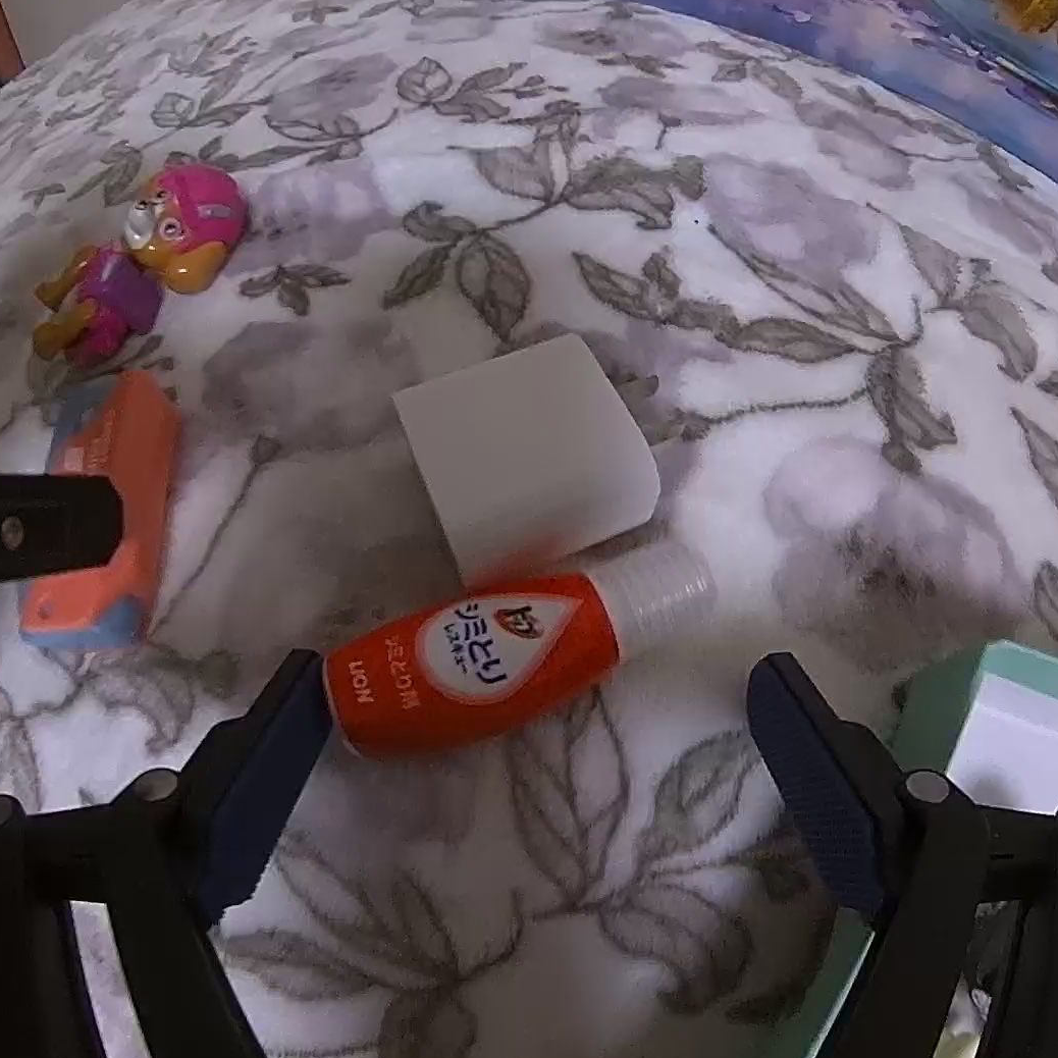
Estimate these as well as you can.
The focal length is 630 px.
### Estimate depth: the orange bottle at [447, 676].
103 mm

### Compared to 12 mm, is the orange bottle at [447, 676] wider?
yes

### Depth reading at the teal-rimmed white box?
102 mm

